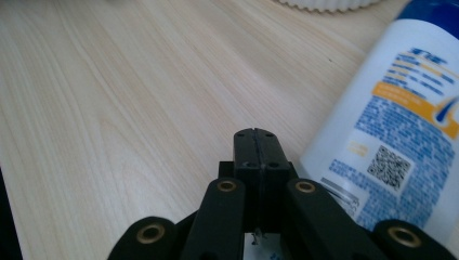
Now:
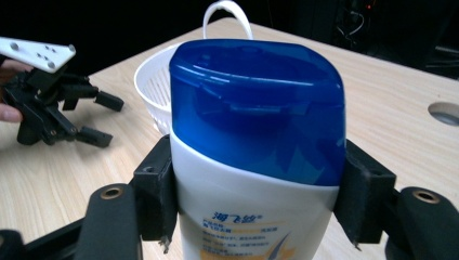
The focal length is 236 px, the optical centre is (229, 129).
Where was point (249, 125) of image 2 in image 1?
moved
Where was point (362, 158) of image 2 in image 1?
on the gripper
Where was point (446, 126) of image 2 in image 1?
out of view
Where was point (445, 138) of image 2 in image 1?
out of view
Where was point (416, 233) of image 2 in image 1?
on the gripper
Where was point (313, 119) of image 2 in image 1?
moved
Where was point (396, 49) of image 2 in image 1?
out of view
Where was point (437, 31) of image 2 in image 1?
out of view
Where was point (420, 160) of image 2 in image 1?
out of view
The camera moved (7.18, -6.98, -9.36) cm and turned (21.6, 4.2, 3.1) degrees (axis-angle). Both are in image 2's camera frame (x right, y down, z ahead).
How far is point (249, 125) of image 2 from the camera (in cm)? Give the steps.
In image 1: it moved, so can't triangulate
Estimated depth ≈ 6.1 cm
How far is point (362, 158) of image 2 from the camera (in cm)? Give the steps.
In image 1: it moves with the camera, so can't triangulate
Estimated depth ≈ 7.6 cm
